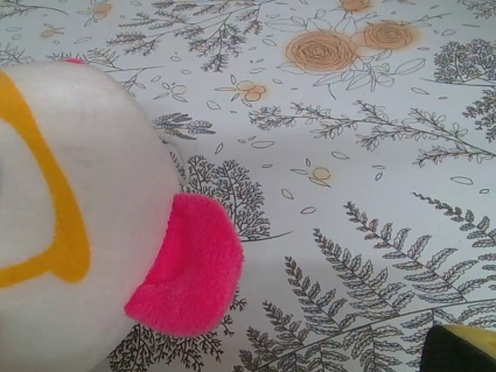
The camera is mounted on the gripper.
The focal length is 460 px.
the plush toy at [0, 240] left/right of gripper ... Left
Up/down to aim the fingers at the plush toy at [0, 240] (camera frame) ... Up
